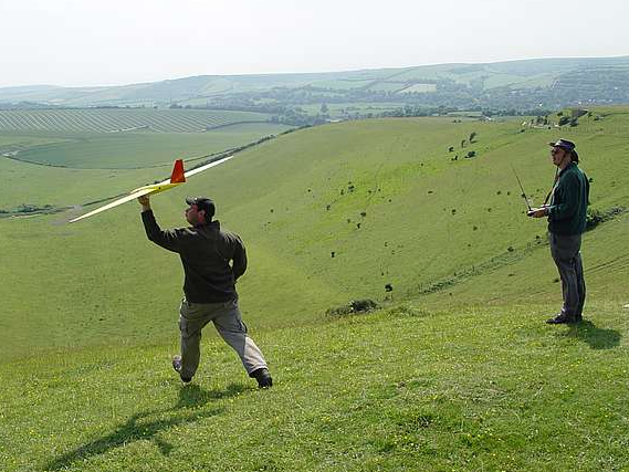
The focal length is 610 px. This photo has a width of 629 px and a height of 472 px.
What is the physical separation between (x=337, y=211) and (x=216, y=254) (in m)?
68.4

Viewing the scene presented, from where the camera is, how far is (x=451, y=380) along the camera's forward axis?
10.2 meters

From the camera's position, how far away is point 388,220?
228ft

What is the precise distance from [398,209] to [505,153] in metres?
18.6

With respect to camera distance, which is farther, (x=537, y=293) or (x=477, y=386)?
(x=537, y=293)

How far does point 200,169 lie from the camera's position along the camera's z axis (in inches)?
597

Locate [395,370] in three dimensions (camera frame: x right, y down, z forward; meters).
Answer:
(1.49, 2.50, 11.34)

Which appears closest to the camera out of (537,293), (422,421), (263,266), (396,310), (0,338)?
(422,421)

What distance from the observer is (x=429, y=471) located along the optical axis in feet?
25.7

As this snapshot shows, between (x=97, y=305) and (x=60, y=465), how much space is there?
182 ft

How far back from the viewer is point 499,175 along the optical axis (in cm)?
7272

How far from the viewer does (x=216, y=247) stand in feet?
35.8

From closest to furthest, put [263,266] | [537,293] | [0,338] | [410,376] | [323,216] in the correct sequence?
[410,376], [537,293], [0,338], [263,266], [323,216]

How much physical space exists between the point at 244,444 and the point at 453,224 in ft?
179

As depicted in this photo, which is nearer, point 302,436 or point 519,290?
point 302,436

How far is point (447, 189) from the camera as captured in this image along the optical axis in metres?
73.7

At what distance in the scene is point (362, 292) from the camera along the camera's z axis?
52.3 metres

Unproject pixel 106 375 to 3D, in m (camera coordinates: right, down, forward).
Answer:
(-4.93, 3.30, 14.45)

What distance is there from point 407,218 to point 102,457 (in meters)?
61.1

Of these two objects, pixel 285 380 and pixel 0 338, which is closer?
pixel 285 380

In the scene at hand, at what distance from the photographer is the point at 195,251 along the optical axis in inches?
425

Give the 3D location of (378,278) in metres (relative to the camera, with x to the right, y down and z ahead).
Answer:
(5.67, 3.72, 54.22)

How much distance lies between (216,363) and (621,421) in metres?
8.43
